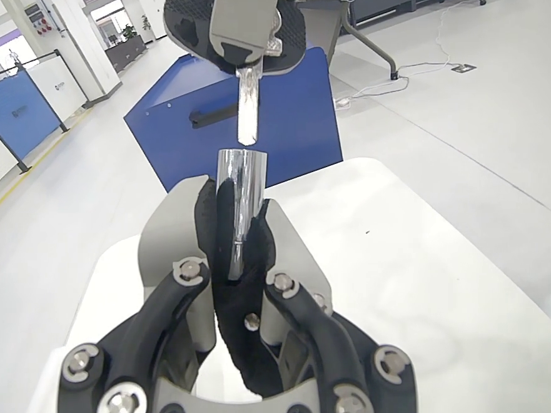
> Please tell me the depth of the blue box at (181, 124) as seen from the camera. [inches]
23.9 inches
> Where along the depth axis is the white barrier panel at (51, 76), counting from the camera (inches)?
196.8 inches
